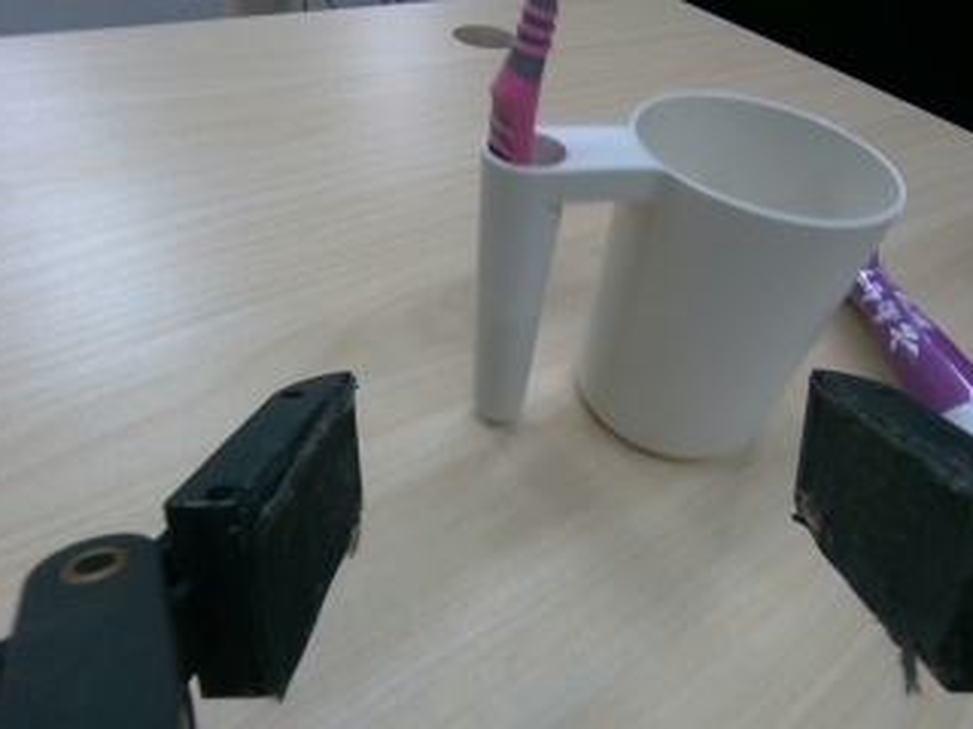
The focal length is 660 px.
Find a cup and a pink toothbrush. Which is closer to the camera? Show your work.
Cup: at (728, 290), depth: about 17.3 cm
Pink toothbrush: at (521, 83), depth: about 14.3 cm
Comparison: 14.3 < 17.3
Closer to the camera: pink toothbrush
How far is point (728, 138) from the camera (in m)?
0.213
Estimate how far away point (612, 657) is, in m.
0.173
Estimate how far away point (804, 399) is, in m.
0.255
